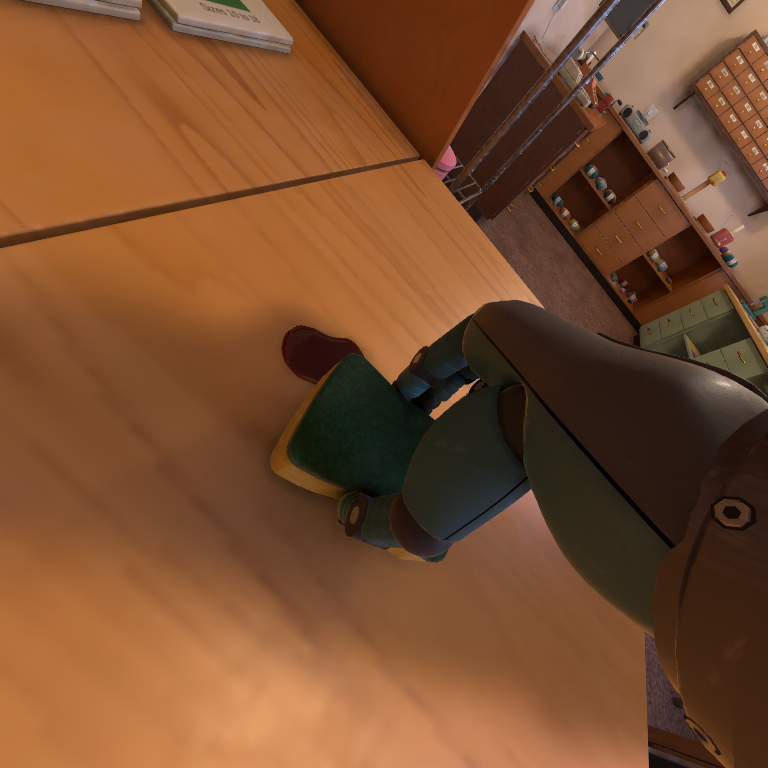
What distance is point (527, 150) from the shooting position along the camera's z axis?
188.5 cm

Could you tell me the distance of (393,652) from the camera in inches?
6.74

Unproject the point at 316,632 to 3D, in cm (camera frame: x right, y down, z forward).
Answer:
(-3.2, 11.9, 15.5)

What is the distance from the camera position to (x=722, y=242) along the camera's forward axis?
2882mm

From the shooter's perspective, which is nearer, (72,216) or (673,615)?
(673,615)

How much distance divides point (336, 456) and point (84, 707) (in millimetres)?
116

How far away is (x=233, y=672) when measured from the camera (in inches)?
5.26

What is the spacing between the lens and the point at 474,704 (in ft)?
0.605

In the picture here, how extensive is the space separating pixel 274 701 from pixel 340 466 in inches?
4.02

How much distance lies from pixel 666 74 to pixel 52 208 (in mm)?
4443

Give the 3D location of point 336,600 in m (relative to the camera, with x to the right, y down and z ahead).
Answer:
(-0.024, 0.110, 0.166)

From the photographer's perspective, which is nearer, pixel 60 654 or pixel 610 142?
pixel 60 654

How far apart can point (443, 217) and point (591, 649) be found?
1.491 feet

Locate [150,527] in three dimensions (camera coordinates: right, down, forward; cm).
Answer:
(-9.8, 6.0, 13.7)

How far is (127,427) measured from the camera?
146 millimetres

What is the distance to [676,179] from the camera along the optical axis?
2.792 meters

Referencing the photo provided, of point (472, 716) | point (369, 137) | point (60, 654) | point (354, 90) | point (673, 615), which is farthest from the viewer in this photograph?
point (354, 90)

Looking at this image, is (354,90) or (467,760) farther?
(354,90)

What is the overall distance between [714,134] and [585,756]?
4458 millimetres

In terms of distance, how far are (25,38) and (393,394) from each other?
0.307 m

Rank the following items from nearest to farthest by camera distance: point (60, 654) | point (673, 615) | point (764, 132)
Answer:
point (673, 615)
point (60, 654)
point (764, 132)

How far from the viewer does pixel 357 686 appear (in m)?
0.156

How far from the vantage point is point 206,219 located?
21.4 centimetres
